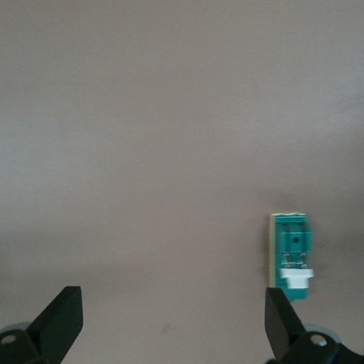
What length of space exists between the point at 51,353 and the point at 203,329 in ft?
1.25

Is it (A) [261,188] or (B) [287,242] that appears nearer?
(B) [287,242]

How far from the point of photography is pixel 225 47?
17.49 inches

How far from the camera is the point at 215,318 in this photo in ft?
1.50

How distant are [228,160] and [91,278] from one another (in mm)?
267

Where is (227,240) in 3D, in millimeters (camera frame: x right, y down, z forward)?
(67, 85, 454)

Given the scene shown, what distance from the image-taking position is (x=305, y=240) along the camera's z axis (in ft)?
1.31

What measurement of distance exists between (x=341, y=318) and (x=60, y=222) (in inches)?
17.38

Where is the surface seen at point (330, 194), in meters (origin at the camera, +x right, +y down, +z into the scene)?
(0.218, 0.019, 0.447)

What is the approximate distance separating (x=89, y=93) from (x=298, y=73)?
302 mm

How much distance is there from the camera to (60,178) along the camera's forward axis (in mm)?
458

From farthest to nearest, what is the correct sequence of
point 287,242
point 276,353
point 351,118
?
point 351,118, point 287,242, point 276,353

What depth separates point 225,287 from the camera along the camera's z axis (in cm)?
45.6

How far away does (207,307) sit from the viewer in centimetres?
45.8

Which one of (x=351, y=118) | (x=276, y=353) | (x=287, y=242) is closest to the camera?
(x=276, y=353)

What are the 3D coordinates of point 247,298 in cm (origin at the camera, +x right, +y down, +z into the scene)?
(9.7, 17.3, 45.6)

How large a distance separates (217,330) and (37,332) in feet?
1.30

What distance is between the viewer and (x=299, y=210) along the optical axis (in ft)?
1.47

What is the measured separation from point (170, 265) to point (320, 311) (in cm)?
23.4

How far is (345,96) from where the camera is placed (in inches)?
17.36

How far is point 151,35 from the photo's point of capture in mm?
447

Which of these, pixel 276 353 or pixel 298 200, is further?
pixel 298 200

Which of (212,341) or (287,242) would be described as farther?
(212,341)
